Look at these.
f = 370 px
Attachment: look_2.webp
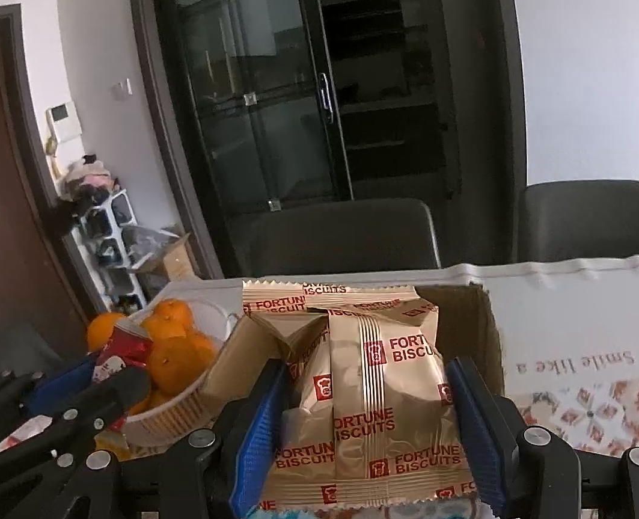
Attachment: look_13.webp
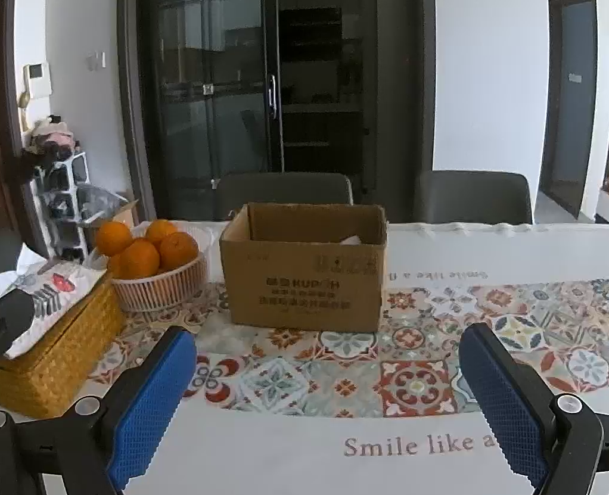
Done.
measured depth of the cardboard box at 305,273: 50cm
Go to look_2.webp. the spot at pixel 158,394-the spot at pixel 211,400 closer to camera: the spot at pixel 211,400
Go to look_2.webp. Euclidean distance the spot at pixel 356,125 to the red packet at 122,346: 167cm
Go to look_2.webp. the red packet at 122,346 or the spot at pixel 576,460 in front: the spot at pixel 576,460
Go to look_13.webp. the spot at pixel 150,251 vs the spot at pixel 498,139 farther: the spot at pixel 498,139
